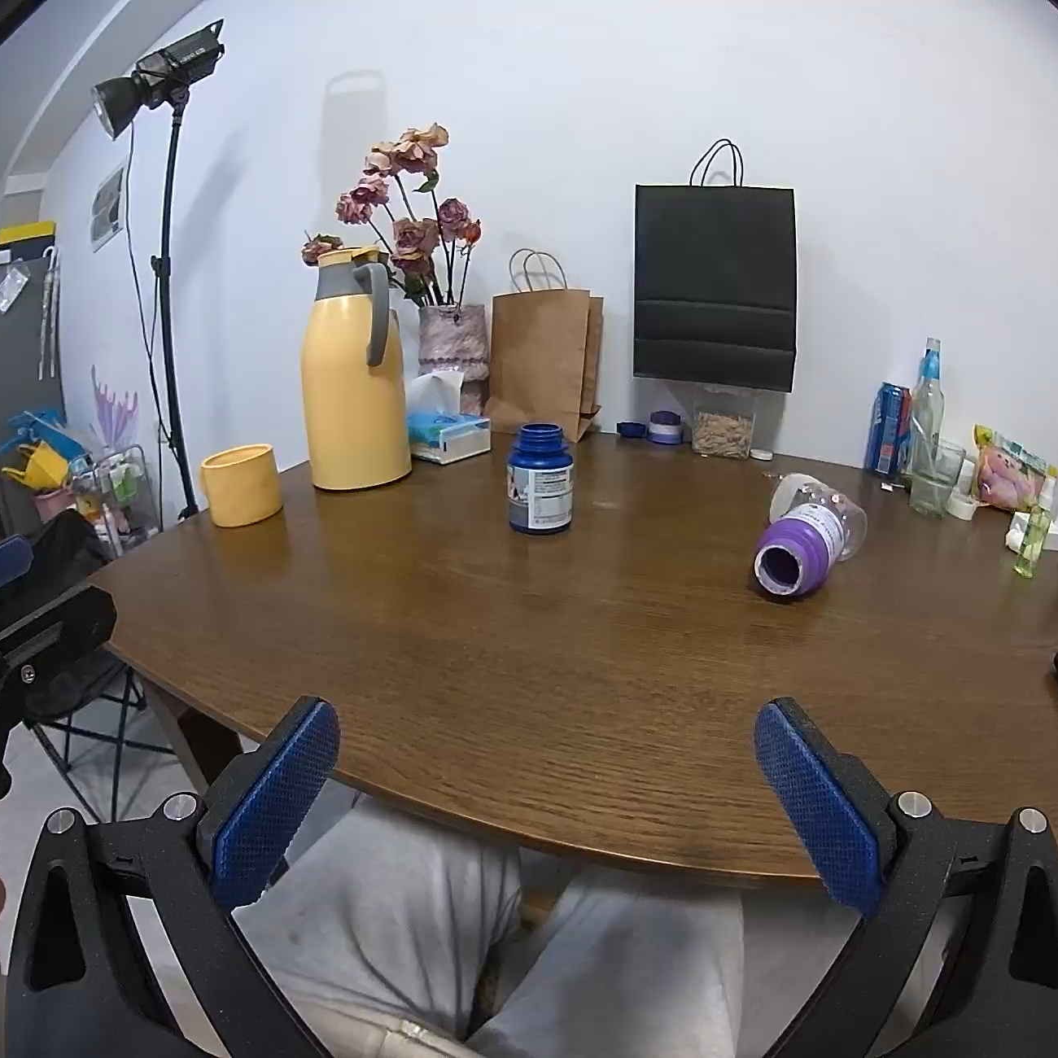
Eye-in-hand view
When the wrist drifts left in the image from above the yellow cup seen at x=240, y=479, is it going away from or toward the blue bottle seen at x=539, y=472?
=> away from
Would it be wrong to deny that the blue bottle seen at x=539, y=472 is to the left of the yellow cup, from the camera's perspective?
=> no
